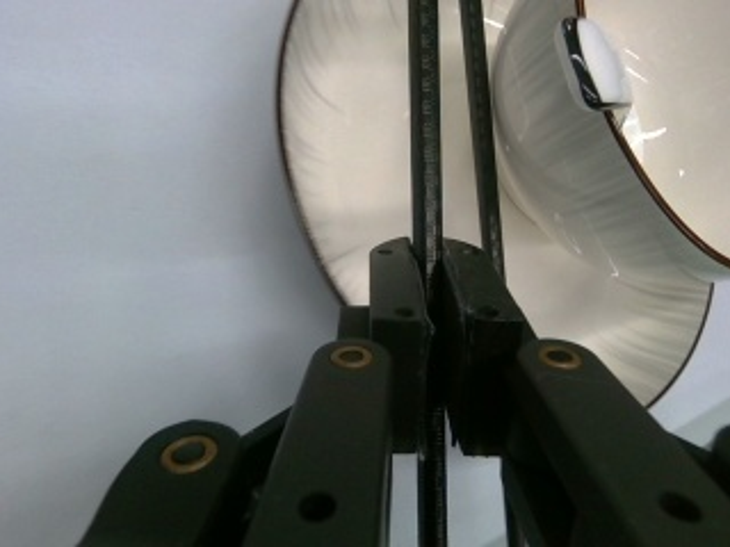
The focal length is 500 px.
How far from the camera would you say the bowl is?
18.1 cm
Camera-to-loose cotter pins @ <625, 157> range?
I can't find the loose cotter pins in this picture.
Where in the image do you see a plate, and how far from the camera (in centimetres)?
<357, 149>, 15.8 cm
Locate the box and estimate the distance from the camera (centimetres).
The camera can't see the box from here.
